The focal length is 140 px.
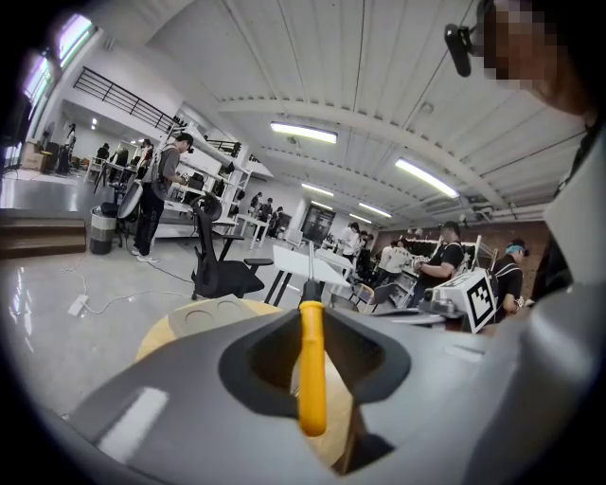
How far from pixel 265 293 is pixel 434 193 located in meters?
4.072

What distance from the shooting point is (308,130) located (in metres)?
1.897

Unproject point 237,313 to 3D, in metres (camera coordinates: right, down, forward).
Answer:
(-0.221, 0.231, 0.403)

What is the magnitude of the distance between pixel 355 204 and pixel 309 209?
171.4 cm

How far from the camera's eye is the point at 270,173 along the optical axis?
5034 millimetres

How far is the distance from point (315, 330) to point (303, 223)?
16.893 feet

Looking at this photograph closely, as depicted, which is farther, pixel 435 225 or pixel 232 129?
pixel 435 225

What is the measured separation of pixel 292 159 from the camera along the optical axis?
12.365 feet

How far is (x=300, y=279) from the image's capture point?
2.912 meters

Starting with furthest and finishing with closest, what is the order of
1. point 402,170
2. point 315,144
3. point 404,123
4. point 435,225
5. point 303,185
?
point 303,185
point 435,225
point 315,144
point 402,170
point 404,123

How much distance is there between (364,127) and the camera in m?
1.624

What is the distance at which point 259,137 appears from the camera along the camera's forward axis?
3.178 metres

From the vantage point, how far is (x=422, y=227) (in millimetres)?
3799

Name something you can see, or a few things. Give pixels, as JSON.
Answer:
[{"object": "screwdriver", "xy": [310, 370]}]

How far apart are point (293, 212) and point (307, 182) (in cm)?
127.7

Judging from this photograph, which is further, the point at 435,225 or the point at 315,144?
the point at 435,225

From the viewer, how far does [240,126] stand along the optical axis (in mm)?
2712

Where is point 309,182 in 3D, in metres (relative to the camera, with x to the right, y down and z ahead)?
(0.107, -2.205, 5.132)
